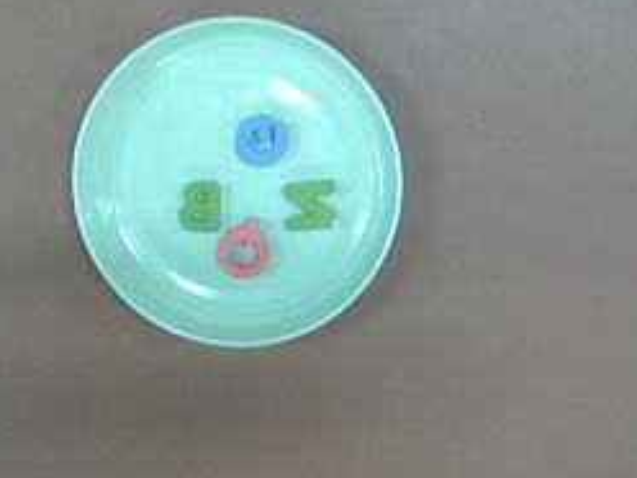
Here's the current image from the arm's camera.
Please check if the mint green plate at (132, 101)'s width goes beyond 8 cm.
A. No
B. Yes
B
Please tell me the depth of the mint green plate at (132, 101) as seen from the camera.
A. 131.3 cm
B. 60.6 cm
B
